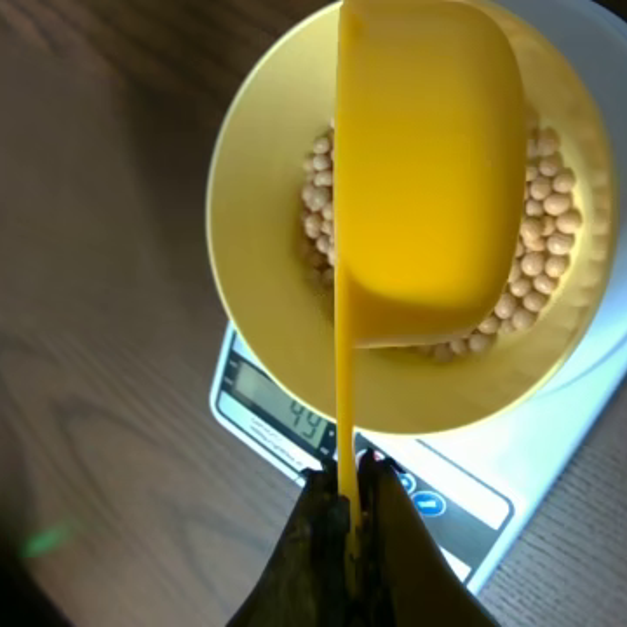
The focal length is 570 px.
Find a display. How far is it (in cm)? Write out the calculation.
Pixel: (262, 397)
Endpoints: (237, 375), (322, 436)
Apparent span = sqrt((322 - 237)**2 + (436 - 375)**2) = 105 px
Real span ~ 5.1 cm
Depth = focal length * real span / apparent span = 570 * 5.1 / 105 = 27.7 cm
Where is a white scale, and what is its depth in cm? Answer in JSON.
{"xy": [478, 478], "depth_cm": 21.4}
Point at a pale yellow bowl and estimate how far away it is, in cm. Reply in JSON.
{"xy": [420, 397], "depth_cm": 17.0}
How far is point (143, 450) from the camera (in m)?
0.34
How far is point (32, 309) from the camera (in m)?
0.37
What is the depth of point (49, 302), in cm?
36.4
